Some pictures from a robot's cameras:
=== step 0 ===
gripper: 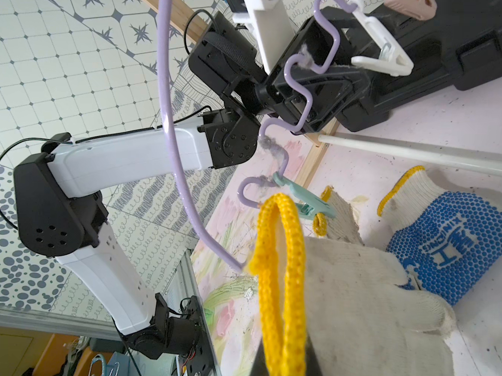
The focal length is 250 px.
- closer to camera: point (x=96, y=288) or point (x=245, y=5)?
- Point (x=245, y=5) is closer to the camera.
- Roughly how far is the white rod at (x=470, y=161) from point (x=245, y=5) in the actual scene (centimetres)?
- Looks like 26.7 cm.
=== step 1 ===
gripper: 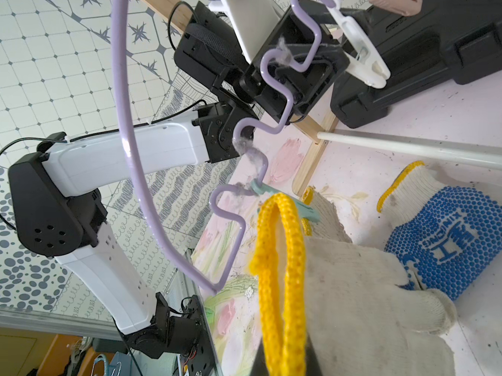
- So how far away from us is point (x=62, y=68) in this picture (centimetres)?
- Around 62.5 cm.
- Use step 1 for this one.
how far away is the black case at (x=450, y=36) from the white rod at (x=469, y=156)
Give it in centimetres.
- Somewhere around 12.3 cm.
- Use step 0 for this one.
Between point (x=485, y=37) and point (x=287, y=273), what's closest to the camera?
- Going with point (x=287, y=273).
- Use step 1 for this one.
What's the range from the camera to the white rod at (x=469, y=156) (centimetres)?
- Its depth is about 23.9 cm.
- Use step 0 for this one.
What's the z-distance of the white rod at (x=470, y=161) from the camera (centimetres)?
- Roughly 24.2 cm from the viewpoint.
